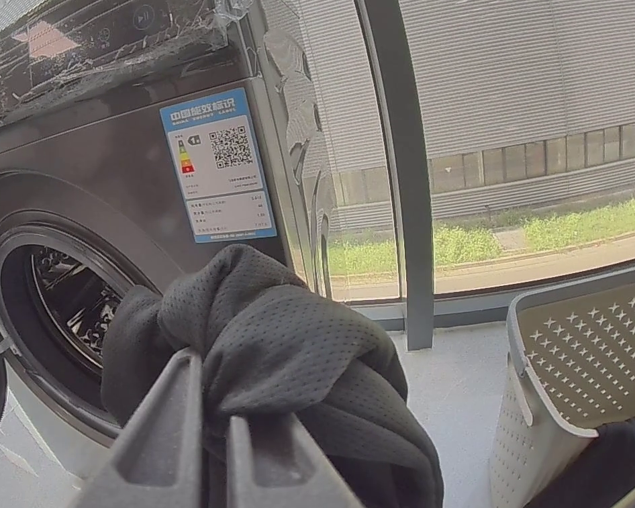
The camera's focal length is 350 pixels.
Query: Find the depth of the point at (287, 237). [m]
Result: 0.265
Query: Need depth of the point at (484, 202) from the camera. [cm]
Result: 91.4
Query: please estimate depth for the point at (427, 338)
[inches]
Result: 37.9
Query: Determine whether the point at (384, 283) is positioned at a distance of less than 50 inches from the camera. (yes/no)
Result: Yes.
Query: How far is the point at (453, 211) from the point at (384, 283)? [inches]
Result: 10.7
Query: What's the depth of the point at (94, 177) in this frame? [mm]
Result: 253
